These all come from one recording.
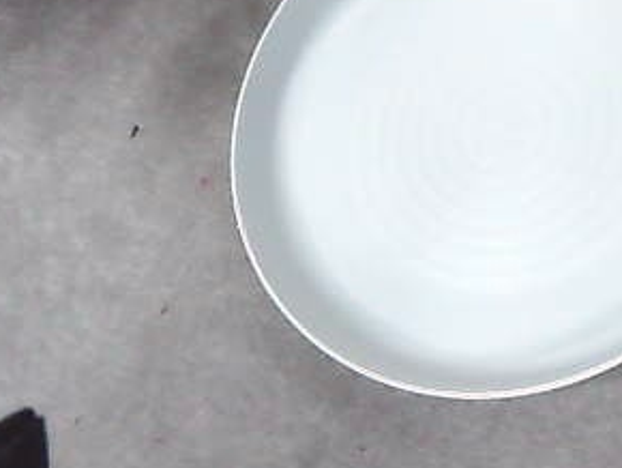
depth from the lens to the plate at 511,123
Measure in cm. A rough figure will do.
32
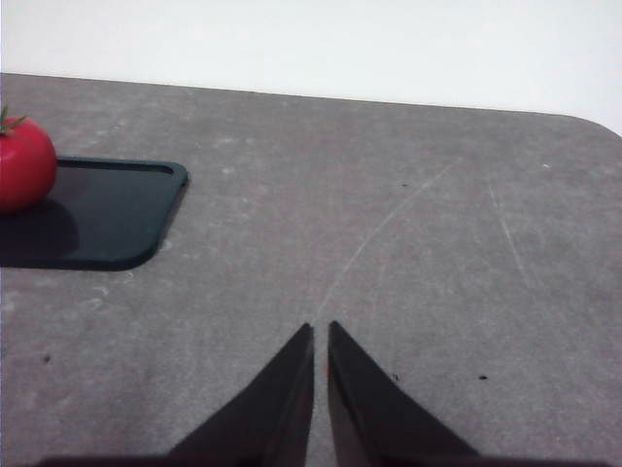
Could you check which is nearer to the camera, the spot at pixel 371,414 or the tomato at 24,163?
spot at pixel 371,414
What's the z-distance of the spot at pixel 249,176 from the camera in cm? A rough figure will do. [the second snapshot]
45
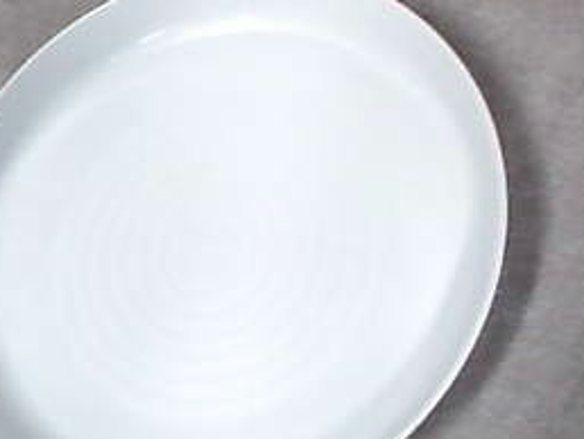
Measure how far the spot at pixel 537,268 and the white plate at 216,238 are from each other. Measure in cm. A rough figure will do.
10
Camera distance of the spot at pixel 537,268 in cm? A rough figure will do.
30
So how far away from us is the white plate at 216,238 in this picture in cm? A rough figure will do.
33
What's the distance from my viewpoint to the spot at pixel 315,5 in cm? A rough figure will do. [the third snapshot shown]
34
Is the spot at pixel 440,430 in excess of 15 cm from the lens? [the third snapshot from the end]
yes
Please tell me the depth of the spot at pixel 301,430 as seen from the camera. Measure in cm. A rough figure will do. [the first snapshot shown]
32
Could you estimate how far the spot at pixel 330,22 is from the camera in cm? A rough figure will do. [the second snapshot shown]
63
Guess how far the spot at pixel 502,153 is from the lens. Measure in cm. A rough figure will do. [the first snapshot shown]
31
